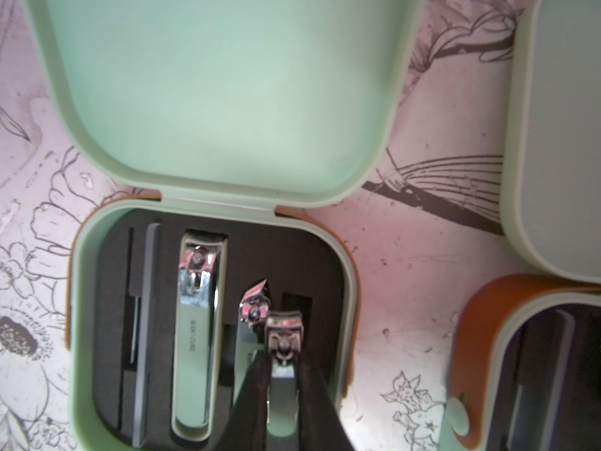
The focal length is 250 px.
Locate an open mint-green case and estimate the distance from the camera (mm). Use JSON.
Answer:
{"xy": [83, 312], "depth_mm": 95}

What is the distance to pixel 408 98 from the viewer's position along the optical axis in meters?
0.105

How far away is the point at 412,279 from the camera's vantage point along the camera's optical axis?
0.370 feet

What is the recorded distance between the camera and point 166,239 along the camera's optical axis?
95 millimetres

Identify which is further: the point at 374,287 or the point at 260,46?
the point at 374,287

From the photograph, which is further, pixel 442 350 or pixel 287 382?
pixel 442 350

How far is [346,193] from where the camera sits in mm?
89

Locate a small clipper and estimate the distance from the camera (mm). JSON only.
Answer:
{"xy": [283, 339], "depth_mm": 87}

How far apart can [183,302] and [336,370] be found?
6.5 centimetres

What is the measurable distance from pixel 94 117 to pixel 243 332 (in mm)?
90

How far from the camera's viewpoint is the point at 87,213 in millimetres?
108

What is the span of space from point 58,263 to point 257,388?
0.360ft

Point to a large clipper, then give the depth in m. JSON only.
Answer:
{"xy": [197, 344], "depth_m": 0.099}

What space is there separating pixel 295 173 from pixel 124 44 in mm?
63

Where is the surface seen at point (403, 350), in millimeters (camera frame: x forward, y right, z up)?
(116, 45, -51)

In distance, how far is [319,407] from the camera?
0.225 ft

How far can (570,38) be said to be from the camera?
0.104 meters

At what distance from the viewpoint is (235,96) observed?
0.077 meters

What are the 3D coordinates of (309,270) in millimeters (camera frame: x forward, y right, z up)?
(98, 3, -16)

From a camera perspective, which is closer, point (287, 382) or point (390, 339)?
point (287, 382)
